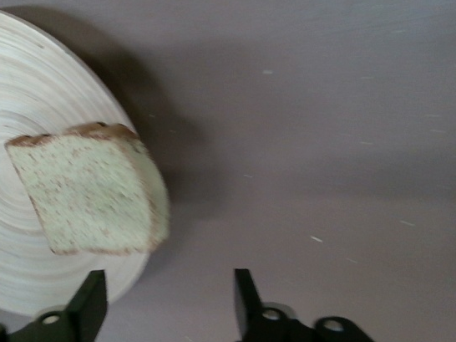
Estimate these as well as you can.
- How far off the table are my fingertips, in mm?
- 137 millimeters
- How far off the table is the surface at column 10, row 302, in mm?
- 37 millimeters
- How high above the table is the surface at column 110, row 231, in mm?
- 54 millimeters
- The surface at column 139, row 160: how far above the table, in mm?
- 56 millimeters
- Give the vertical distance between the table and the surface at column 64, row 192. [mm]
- 46 millimeters
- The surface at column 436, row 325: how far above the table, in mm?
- 0 millimeters
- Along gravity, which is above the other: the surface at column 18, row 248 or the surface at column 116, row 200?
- the surface at column 116, row 200
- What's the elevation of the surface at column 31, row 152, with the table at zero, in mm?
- 42 millimeters
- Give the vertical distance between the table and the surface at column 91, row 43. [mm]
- 0 millimeters
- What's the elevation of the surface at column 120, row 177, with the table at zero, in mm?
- 59 millimeters
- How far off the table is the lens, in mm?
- 261 millimeters
